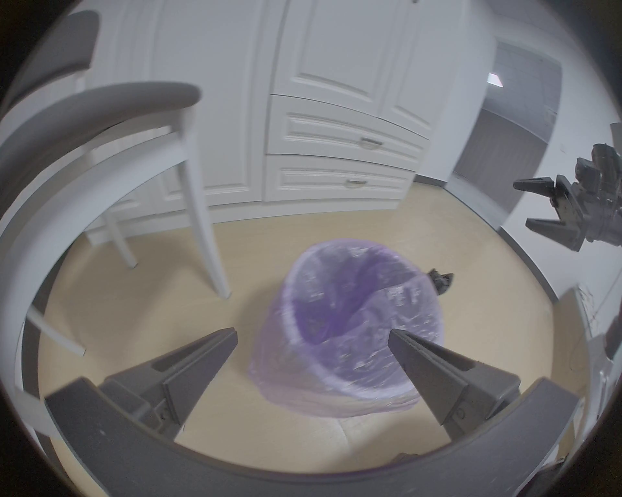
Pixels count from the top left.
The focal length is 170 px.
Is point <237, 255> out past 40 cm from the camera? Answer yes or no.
Yes.
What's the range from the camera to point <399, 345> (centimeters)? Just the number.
7.7
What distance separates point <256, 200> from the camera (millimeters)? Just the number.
599
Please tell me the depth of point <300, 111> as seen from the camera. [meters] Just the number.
0.420
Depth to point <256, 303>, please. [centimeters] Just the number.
41.4
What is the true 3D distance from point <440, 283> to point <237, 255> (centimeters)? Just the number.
60.4
